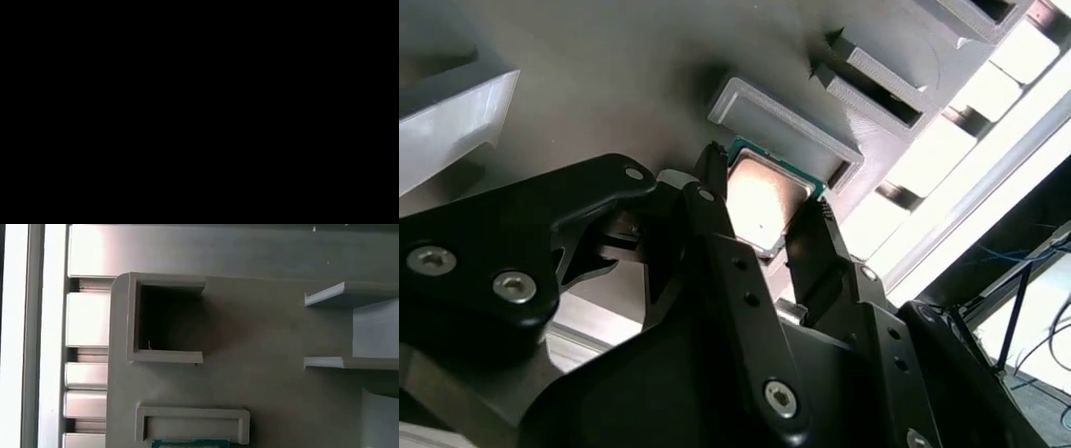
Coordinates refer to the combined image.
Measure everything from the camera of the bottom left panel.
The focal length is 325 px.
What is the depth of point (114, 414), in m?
0.175
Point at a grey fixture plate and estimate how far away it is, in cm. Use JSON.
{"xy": [294, 413], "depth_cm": 17.7}
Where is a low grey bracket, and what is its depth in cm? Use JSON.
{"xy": [193, 425], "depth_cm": 16.7}
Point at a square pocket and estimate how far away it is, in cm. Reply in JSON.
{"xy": [165, 320], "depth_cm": 17.7}
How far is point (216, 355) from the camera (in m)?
0.177
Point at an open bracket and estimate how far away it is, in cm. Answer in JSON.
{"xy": [369, 332], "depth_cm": 16.5}
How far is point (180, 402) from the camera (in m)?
0.176
